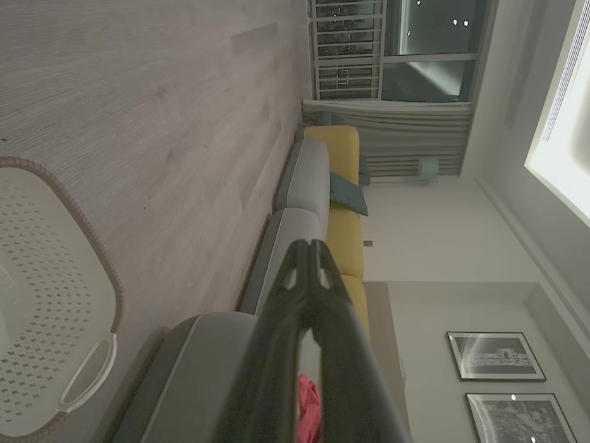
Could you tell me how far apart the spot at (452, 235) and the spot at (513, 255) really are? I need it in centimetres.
61 cm.
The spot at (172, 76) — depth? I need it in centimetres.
93 cm.
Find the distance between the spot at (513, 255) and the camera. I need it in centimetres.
299 cm.
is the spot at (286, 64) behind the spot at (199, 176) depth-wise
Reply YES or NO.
YES.
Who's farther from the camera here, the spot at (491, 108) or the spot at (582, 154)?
The spot at (491, 108).
